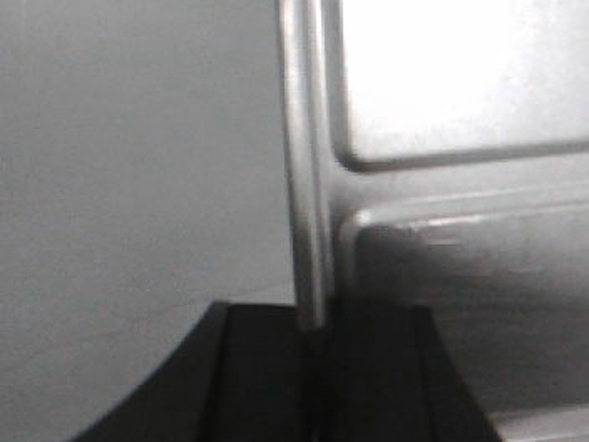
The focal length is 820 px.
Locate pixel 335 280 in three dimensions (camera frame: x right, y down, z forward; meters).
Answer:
(0.006, 0.009, 0.119)

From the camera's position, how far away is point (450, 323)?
0.411 ft

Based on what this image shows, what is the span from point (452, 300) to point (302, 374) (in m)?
0.033

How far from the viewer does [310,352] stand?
10.4 cm

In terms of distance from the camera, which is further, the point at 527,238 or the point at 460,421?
the point at 527,238

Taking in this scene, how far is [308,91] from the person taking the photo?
11.4 centimetres

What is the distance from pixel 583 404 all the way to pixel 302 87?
67 mm

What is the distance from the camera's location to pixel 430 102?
117 millimetres

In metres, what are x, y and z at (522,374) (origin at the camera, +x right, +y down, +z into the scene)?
(0.035, 0.024, 0.129)

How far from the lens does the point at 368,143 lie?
117mm

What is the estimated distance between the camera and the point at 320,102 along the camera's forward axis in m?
0.115

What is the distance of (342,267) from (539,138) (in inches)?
1.32

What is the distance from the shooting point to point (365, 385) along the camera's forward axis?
0.094m

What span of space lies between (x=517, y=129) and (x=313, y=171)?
0.097 ft

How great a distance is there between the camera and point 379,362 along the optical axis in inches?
3.89

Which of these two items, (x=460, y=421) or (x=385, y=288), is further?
(x=385, y=288)

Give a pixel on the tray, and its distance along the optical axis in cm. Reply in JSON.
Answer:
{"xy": [588, 156], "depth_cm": 11.7}
